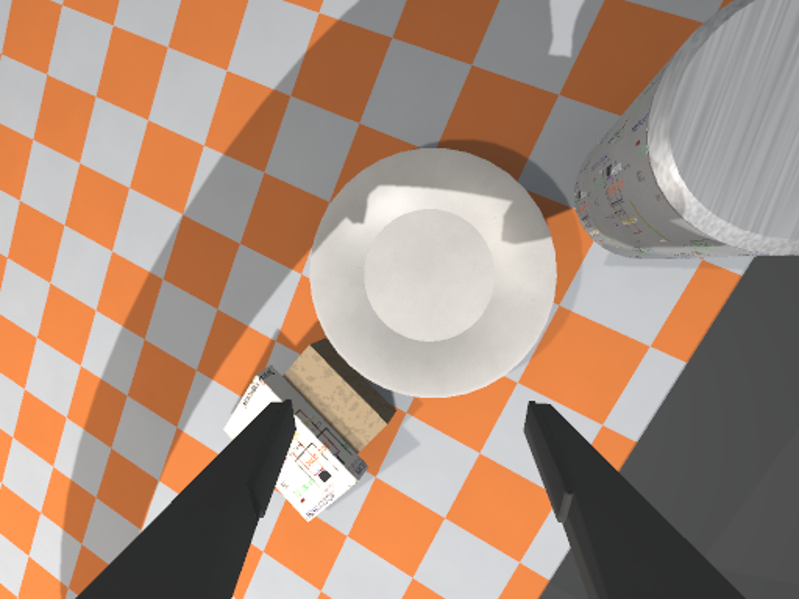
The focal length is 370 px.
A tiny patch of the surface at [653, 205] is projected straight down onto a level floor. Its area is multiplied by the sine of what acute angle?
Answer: roughly 0 deg
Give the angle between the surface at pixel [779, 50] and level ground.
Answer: roughly 0 deg
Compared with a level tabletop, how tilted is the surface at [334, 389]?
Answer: roughly 0 deg
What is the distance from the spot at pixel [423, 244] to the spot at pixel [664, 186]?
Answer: roughly 13.7cm
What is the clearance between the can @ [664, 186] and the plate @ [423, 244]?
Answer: roughly 1.8cm
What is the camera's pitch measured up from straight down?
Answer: roughly 15 deg
